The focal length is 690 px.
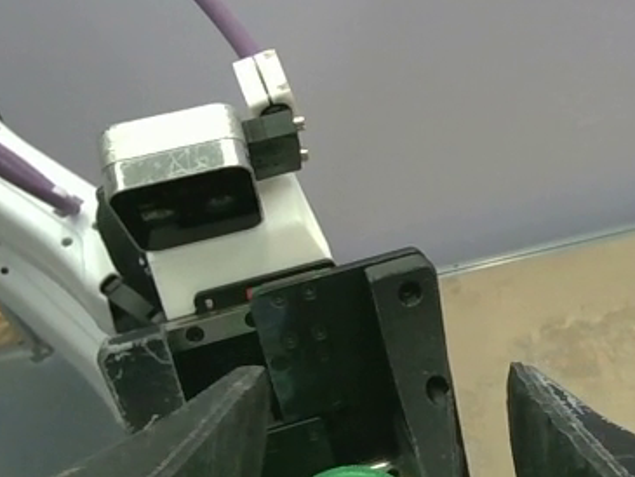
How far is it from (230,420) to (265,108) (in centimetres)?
12.6

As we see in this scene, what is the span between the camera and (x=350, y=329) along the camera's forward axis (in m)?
0.23

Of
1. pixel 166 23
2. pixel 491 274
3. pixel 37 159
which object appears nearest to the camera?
pixel 37 159

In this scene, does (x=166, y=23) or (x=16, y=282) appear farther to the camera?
(x=166, y=23)

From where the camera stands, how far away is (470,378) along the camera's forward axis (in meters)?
0.66

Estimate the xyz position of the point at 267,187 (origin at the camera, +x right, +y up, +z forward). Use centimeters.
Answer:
(-1.6, 1.7, 23.1)

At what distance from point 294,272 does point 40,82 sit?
1.798ft

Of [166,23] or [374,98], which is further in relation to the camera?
[374,98]

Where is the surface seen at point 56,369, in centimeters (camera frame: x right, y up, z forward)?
(-30.6, -15.6, 83.1)

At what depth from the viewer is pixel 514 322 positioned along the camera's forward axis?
2.295ft

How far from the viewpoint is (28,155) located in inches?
16.66

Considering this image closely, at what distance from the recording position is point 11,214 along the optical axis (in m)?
0.40

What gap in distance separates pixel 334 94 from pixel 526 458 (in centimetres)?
62.1

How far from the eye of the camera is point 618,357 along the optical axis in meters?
0.63

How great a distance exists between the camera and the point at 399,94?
27.94 inches

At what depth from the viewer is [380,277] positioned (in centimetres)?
21.4

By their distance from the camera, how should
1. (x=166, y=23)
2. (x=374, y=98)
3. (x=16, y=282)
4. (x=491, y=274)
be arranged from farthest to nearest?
1. (x=491, y=274)
2. (x=374, y=98)
3. (x=166, y=23)
4. (x=16, y=282)

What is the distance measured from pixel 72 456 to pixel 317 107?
43.9 centimetres

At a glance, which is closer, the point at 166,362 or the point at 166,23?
the point at 166,362

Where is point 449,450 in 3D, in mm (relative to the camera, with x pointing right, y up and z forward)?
(41, -65, 204)

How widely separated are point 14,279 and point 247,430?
15.75 inches

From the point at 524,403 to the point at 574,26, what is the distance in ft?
2.10

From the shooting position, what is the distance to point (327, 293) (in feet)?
0.74
